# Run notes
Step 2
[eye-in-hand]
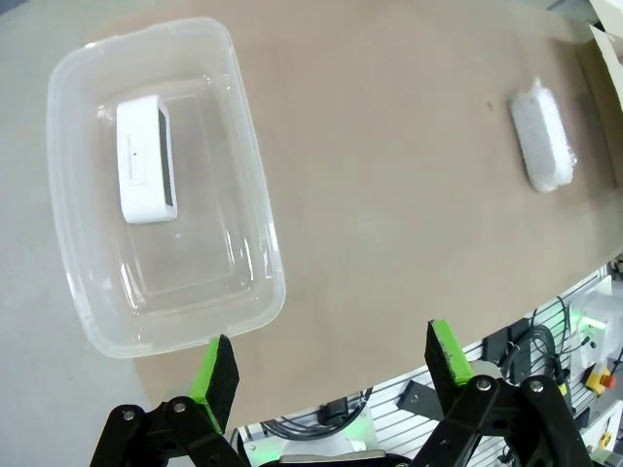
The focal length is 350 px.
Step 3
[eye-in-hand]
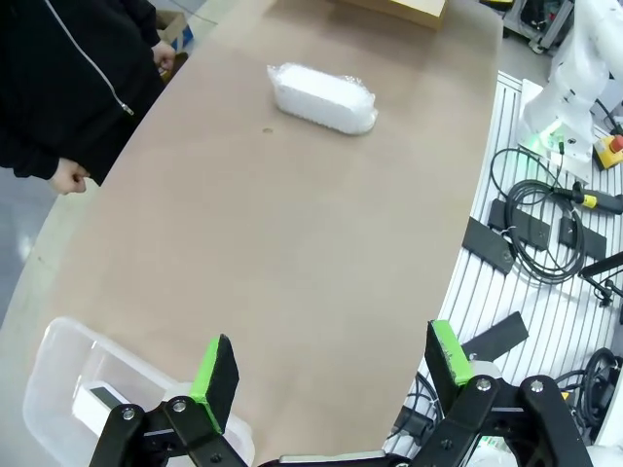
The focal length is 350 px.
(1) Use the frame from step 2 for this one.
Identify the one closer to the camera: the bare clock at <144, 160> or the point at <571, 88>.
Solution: The bare clock at <144, 160>.
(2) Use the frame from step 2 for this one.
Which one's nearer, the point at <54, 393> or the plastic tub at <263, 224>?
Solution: The plastic tub at <263, 224>.
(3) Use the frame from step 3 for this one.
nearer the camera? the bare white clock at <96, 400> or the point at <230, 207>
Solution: The bare white clock at <96, 400>.
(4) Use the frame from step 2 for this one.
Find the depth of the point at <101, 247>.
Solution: Approx. 37.4 centimetres.
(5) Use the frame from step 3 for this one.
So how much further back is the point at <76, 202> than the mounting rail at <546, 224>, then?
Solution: Approx. 91.7 centimetres.
